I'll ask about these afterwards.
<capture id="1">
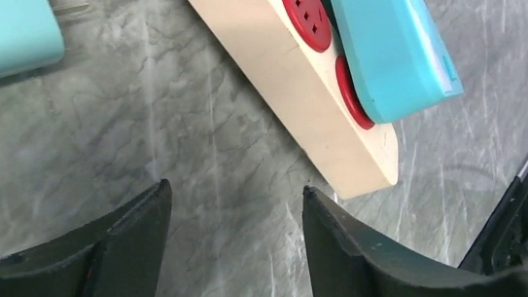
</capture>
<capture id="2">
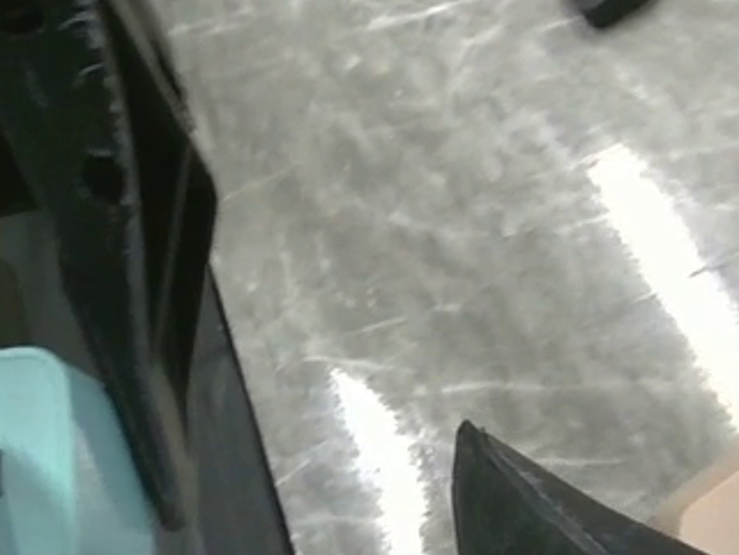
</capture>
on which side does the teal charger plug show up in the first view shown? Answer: left
